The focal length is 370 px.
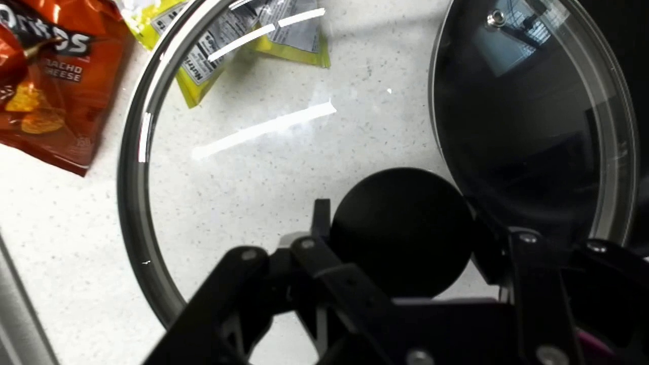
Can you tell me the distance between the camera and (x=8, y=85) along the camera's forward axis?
0.266 meters

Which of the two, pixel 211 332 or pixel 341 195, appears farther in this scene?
pixel 341 195

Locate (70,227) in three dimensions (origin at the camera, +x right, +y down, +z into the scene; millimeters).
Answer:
(-234, 45, 337)

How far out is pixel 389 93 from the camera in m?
0.312

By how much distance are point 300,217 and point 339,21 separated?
0.560 ft

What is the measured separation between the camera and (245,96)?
1.016 feet

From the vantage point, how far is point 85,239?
340 mm

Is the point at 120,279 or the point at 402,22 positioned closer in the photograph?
the point at 402,22

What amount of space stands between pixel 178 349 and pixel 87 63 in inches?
10.78

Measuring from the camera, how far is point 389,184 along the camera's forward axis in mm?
149

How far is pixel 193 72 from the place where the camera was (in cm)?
25.0

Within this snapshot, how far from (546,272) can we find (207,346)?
0.083 m

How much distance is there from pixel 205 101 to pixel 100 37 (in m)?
0.084

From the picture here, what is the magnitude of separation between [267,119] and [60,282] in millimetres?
253

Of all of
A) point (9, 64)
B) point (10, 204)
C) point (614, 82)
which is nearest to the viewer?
point (614, 82)

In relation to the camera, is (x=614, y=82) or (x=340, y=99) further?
(x=340, y=99)

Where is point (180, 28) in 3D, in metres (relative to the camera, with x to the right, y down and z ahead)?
(-0.068, -0.070, 0.172)

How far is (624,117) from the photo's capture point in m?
0.194

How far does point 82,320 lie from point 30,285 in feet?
0.187

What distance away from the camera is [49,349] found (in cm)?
36.9

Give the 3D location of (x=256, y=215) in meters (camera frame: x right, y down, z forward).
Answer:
(-0.065, 0.034, 0.337)

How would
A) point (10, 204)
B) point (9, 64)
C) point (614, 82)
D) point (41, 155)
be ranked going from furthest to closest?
point (10, 204) → point (41, 155) → point (9, 64) → point (614, 82)

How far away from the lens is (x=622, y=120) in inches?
7.66
